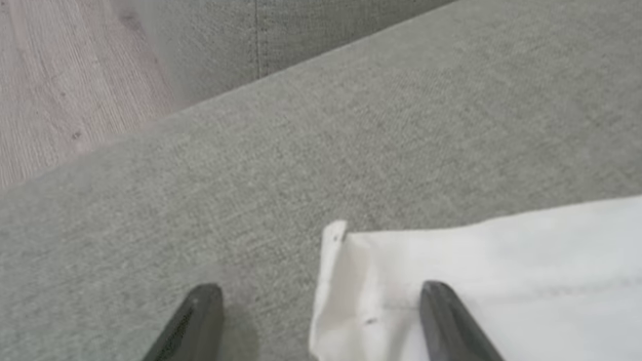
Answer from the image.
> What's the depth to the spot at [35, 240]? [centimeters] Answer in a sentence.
Along the camera's viewing axis, the spot at [35, 240] is 13.6 cm out.
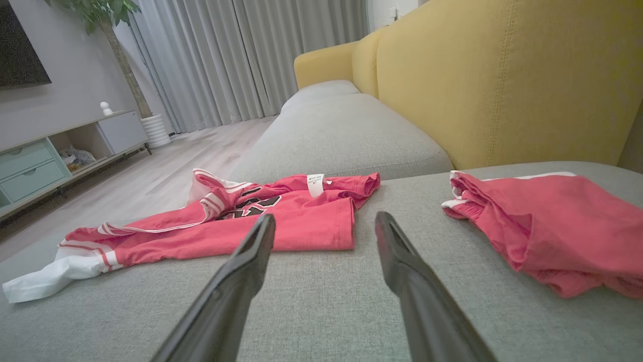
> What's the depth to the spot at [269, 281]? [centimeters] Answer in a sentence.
Along the camera's viewing axis, the spot at [269, 281] is 22.3 cm out.
